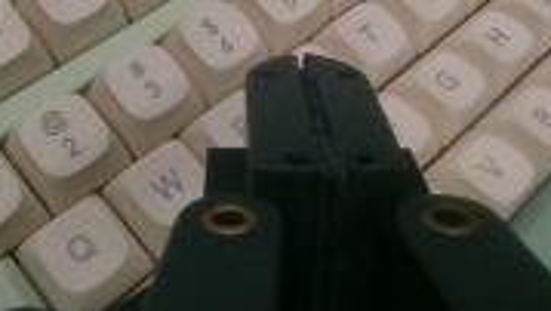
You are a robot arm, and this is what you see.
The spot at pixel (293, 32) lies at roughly 14 cm from the camera.
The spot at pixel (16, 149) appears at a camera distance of 12 cm.
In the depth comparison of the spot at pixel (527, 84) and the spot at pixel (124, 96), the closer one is the spot at pixel (124, 96).
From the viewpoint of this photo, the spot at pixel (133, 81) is 13 cm away.
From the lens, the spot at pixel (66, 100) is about 12 cm away.
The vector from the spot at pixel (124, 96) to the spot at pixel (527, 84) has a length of 9 cm.
